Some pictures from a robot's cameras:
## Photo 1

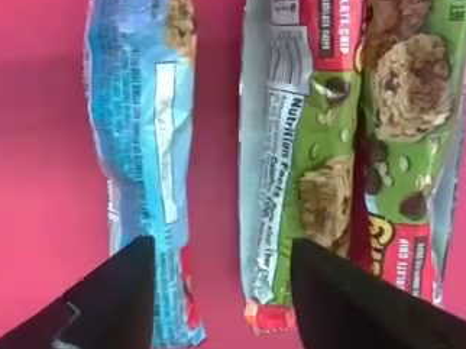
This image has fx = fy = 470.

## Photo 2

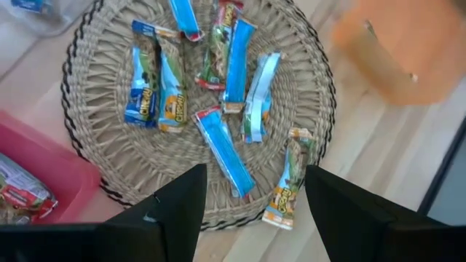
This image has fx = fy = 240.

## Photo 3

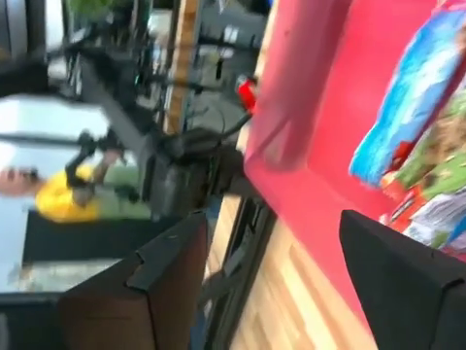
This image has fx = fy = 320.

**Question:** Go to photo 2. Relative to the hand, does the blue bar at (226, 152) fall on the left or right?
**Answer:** Left.

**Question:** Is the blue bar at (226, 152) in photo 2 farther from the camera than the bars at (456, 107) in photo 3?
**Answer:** Yep.

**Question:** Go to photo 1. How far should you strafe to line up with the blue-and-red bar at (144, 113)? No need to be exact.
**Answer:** Left: 0.02 m.

